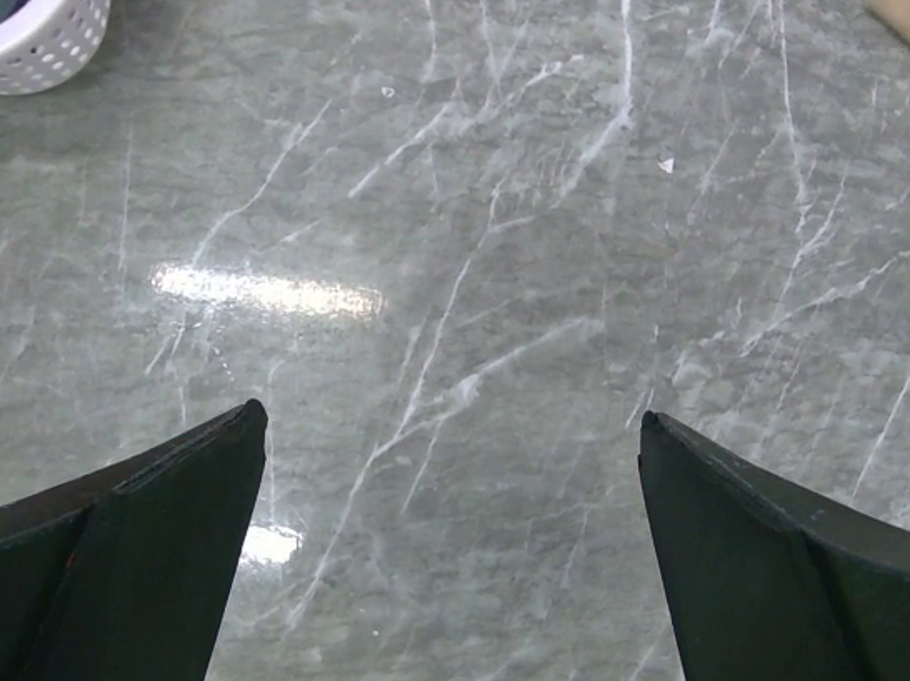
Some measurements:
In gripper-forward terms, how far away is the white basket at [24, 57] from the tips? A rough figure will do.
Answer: 0.21 m in the pointing direction.
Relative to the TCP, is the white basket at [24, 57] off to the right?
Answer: no
